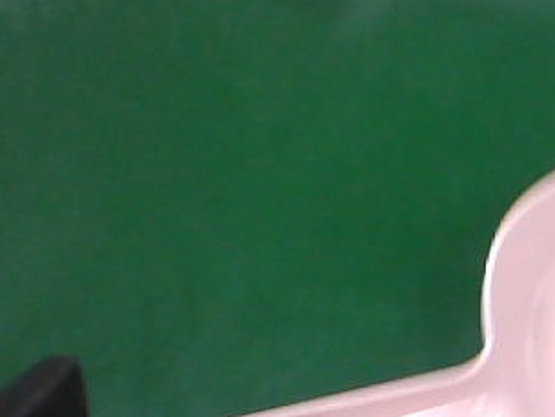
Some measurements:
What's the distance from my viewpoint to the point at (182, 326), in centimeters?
47.7 centimeters
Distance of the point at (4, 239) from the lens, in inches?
21.8 inches
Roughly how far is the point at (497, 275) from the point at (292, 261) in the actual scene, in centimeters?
13.7 centimeters
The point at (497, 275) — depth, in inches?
14.7 inches
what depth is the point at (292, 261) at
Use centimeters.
48.2 centimeters
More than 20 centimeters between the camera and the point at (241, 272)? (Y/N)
Y
